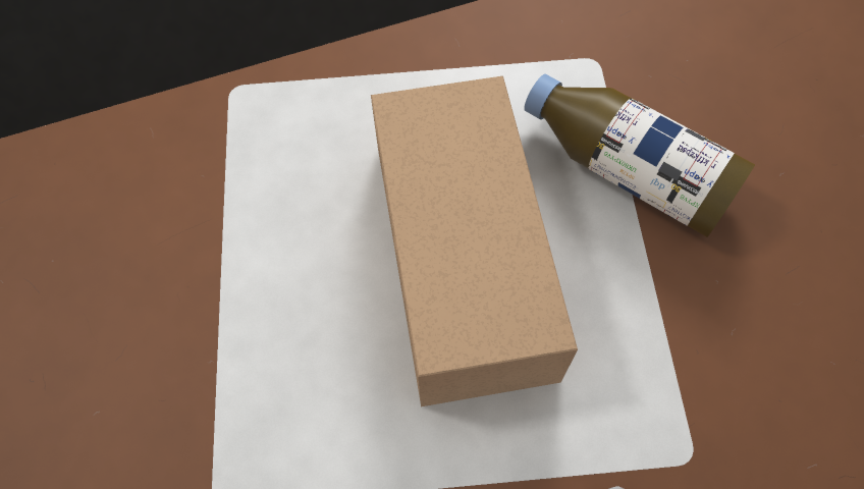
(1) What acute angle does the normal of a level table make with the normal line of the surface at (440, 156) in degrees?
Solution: 0°
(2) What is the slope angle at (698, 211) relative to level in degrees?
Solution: 70°
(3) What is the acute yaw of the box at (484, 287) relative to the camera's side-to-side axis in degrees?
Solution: 80°
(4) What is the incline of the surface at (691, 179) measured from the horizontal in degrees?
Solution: 37°
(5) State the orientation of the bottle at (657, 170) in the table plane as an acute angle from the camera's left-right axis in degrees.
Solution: 36°
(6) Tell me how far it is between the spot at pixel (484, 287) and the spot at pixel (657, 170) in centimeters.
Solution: 14.9 cm
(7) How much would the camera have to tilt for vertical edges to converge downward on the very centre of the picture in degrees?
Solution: 27°
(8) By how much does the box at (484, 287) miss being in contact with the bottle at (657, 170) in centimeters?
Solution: 1.8 cm
